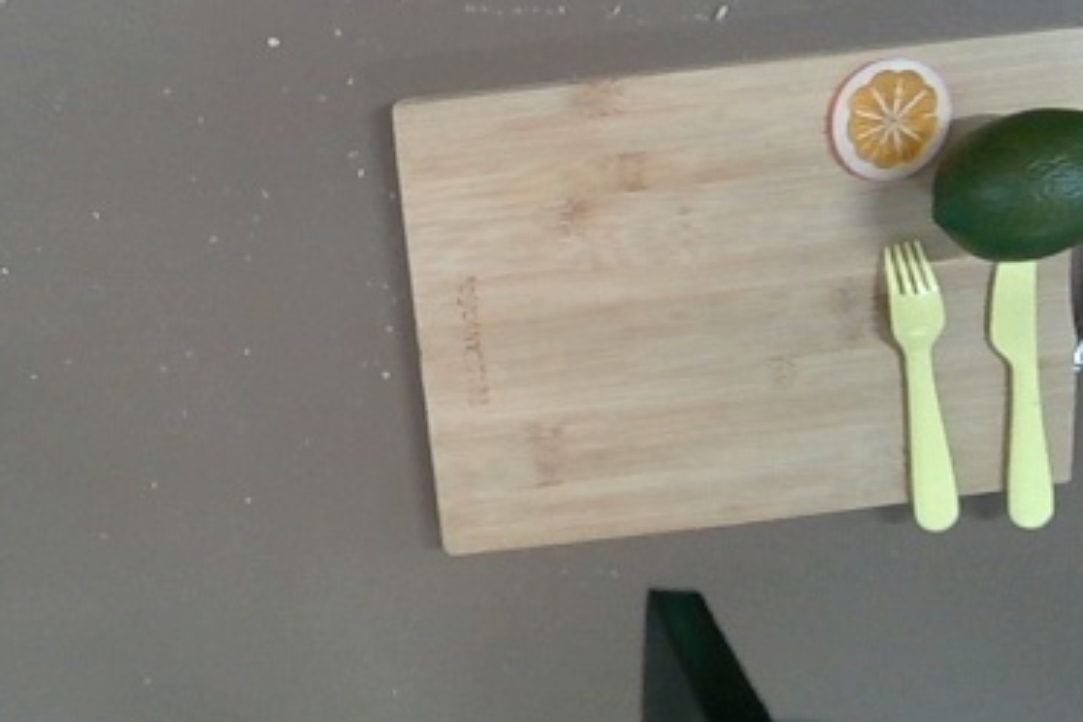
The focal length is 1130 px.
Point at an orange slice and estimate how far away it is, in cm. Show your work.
Location: (892, 112)
Endpoints: (890, 59), (890, 179)
Apparent size = 179 − 59 = 120 px
Actual size ≈ 5.6 cm
Depth = focal length × actual size ÷ apparent size = 1130 × 5.6 ÷ 120 = 52.7 cm
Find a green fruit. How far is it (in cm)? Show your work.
Location: (1040, 179)
Endpoints: (1034, 109), (1034, 257)
Apparent size = 257 − 109 = 148 px
Actual size ≈ 6.5 cm
Depth = focal length × actual size ÷ apparent size = 1130 × 6.5 ÷ 148 = 49.6 cm
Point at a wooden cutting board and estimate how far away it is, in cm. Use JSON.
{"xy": [644, 251], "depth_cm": 54.4}
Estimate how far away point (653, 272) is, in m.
0.547
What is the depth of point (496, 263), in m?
0.546
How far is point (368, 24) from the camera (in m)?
0.531
